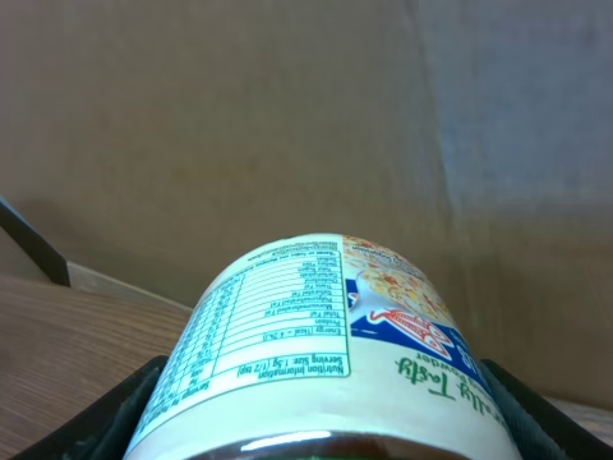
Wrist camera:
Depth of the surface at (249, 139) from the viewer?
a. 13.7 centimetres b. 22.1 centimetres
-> b.
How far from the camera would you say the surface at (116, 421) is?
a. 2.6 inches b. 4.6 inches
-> a.
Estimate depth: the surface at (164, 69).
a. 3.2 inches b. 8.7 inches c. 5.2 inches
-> b.
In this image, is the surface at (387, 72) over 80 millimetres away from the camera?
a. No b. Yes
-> b.
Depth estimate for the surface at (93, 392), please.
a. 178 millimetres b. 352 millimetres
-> b.
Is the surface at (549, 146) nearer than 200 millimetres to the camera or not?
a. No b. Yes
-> b.
